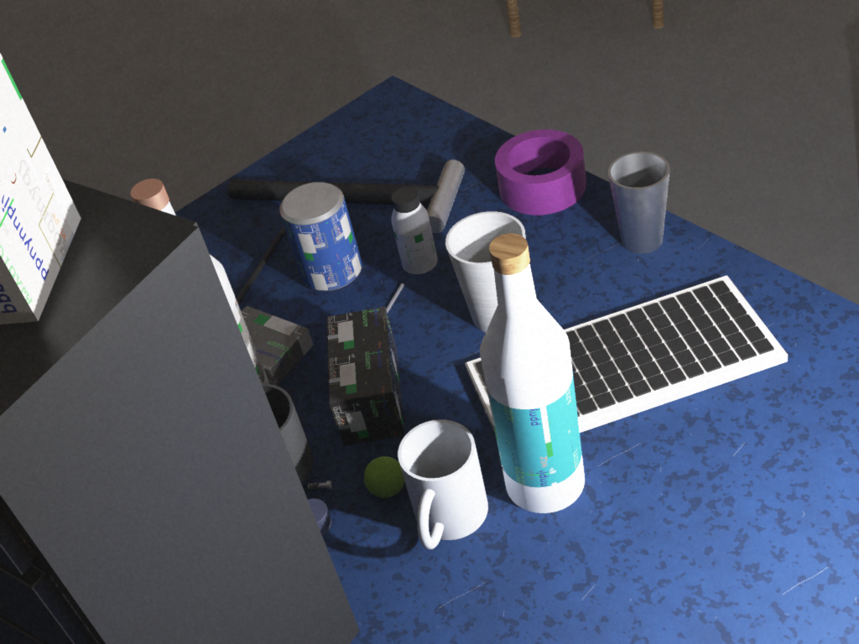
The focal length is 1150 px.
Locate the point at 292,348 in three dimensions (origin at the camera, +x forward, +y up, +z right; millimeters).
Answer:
(1254, -29, -150)

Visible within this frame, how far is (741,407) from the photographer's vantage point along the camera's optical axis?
1.125m

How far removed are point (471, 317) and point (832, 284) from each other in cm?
125.8

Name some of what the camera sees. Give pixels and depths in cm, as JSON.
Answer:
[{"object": "cup", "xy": [640, 202], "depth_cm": 124.1}, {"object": "pen", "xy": [261, 266], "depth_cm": 139.1}]

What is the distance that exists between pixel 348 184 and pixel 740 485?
63.7cm

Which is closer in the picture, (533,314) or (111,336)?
(111,336)

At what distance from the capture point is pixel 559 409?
0.983 metres

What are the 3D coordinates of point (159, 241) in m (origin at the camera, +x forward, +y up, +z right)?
(0.689, 0.049, -0.162)

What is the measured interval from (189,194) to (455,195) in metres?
1.562

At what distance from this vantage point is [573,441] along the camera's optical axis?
1027 mm

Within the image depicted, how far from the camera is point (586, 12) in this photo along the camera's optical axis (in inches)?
123.72

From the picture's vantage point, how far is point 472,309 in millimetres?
1237

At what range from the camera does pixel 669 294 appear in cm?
123.1

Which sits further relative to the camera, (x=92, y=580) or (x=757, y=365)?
(x=757, y=365)

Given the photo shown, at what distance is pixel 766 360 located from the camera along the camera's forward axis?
114.5cm

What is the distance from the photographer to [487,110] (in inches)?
113.75

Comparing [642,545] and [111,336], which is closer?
[111,336]

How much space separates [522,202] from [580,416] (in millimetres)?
342
